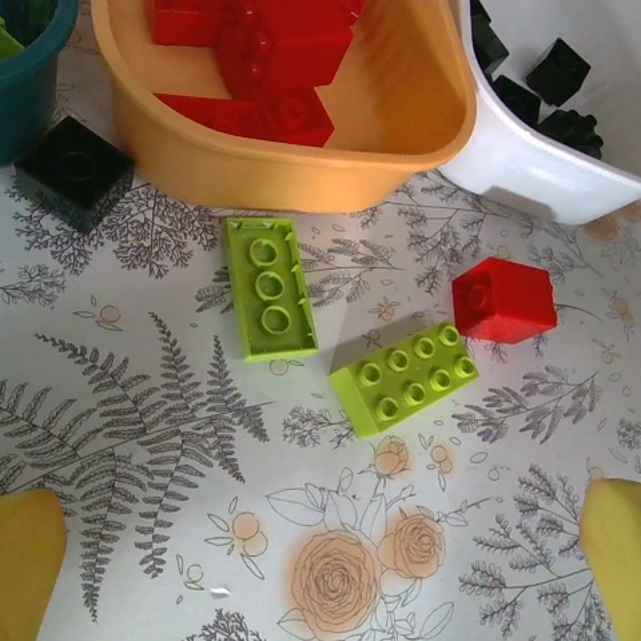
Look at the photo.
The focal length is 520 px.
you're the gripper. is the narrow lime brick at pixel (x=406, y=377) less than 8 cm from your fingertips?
nope
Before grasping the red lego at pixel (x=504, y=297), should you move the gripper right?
yep
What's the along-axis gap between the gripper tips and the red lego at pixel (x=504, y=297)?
16.2 cm
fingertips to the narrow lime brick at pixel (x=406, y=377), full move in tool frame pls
right 3.9 cm, down 5.0 cm, forward 12.6 cm
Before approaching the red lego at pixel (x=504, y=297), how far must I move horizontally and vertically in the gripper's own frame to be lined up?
right 9.0 cm, down 2.7 cm
